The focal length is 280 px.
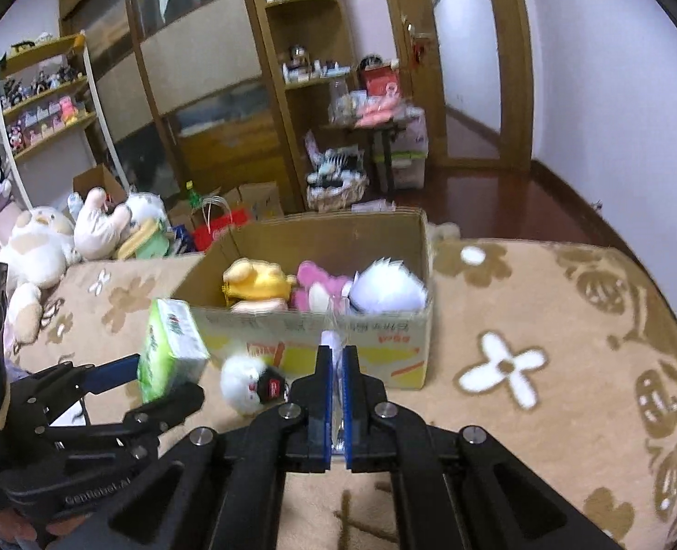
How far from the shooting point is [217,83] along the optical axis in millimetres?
1031

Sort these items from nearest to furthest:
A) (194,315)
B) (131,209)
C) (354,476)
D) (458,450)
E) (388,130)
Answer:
(458,450) < (354,476) < (194,315) < (131,209) < (388,130)

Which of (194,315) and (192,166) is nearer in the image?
(194,315)

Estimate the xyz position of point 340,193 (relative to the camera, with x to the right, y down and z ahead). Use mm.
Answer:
(10, -362, 1224)

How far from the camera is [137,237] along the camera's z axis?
2.597 feet

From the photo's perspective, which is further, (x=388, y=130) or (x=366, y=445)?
(x=388, y=130)

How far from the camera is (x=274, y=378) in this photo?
0.26m

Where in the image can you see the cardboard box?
(318,330)

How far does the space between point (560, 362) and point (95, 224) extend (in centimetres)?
115.8

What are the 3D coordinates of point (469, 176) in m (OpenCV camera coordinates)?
(0.867, -0.656, 1.667)

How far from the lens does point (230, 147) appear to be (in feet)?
4.39

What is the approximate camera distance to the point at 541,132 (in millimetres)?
1408

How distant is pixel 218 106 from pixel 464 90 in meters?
1.50

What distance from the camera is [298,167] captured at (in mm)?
1302

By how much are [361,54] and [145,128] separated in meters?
1.33

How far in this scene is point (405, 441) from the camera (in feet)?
0.21

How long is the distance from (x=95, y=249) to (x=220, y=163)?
89.6 cm

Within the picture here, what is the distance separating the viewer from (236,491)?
4.4cm
